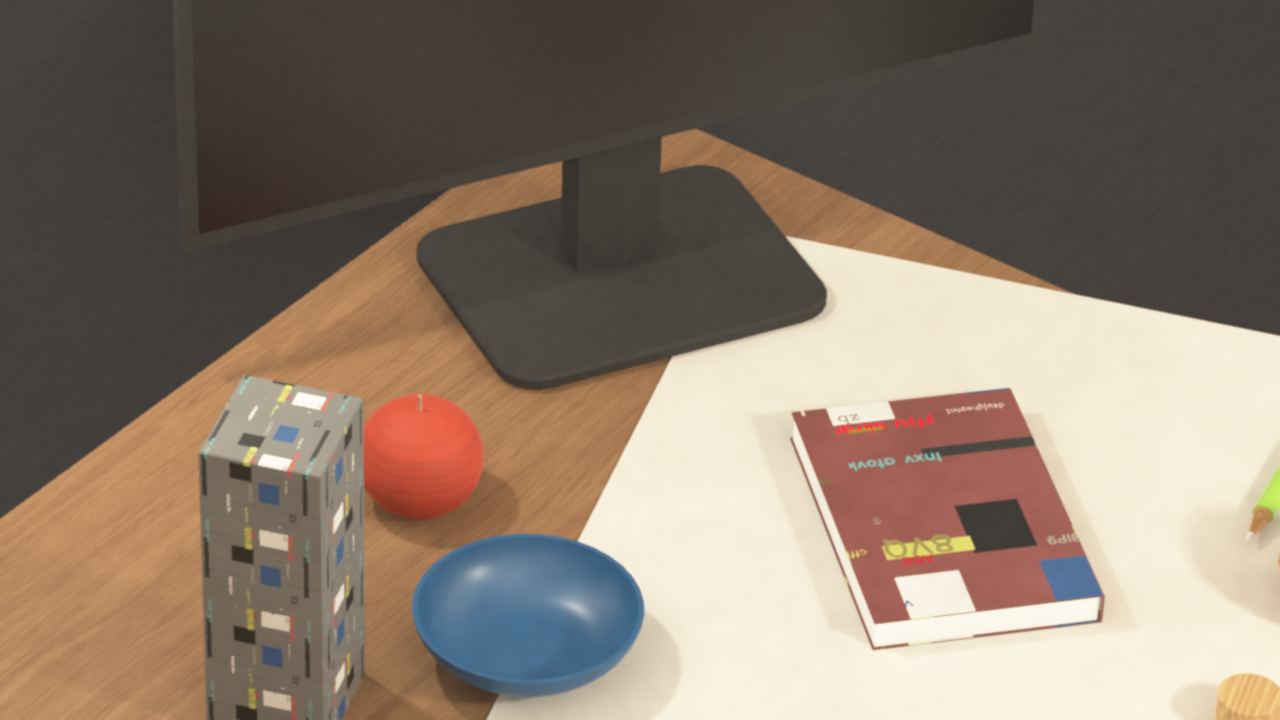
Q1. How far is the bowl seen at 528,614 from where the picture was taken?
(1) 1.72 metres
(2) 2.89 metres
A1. 2

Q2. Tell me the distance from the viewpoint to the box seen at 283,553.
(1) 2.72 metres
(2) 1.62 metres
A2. 1

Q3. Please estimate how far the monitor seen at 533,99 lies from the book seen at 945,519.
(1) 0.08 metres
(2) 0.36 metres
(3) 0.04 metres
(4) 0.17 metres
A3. 2

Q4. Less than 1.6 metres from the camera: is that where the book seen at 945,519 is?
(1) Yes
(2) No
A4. 2

